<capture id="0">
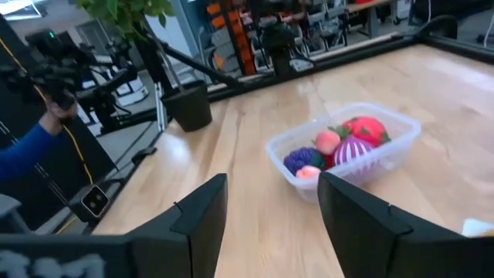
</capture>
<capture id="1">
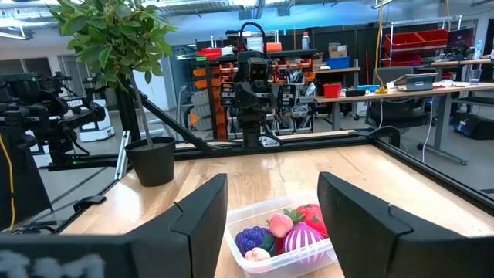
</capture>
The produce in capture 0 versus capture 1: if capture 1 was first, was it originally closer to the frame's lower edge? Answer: yes
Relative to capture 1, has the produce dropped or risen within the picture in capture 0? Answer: risen
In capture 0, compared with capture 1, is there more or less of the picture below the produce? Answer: more
